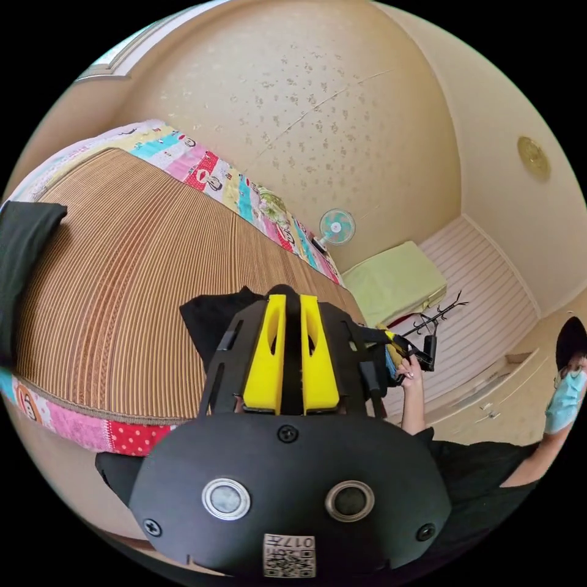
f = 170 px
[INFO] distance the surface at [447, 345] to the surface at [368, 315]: 179 cm
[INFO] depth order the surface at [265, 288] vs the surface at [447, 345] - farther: the surface at [447, 345]
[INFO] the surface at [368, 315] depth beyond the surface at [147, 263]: 250 cm
